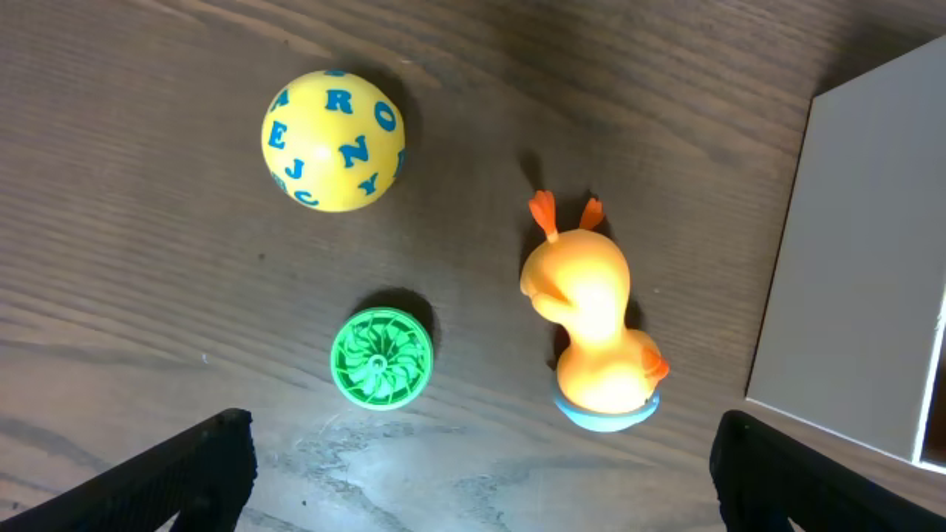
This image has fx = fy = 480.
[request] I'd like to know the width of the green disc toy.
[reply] 5.0 centimetres
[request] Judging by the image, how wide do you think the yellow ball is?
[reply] 6.2 centimetres
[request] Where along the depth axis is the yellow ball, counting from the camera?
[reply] 20.2 centimetres
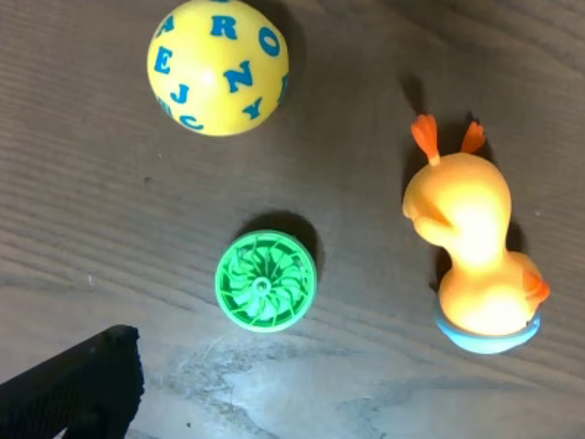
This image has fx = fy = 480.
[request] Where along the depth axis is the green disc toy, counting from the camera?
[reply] 24.0 centimetres
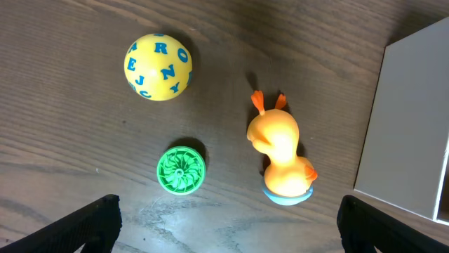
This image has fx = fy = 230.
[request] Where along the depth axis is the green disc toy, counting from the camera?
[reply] 24.0 centimetres
